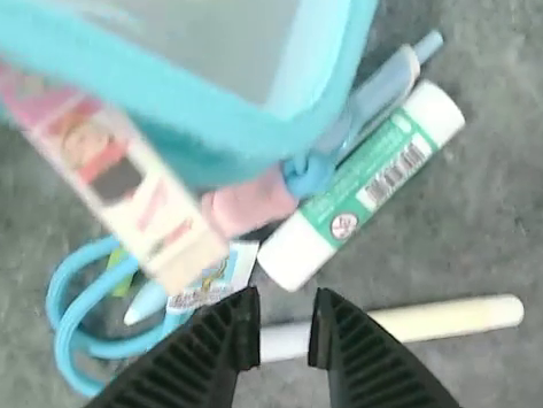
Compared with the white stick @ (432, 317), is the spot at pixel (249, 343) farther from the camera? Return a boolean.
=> False
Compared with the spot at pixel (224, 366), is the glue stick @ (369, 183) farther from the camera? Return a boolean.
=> True
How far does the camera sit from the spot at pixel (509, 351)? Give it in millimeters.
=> Roughly 196 mm from the viewpoint.
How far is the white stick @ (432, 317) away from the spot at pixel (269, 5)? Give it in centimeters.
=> About 12.5 cm apart.
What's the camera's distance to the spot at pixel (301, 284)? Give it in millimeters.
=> Somewhere near 181 mm.
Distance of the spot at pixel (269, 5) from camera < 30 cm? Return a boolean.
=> True
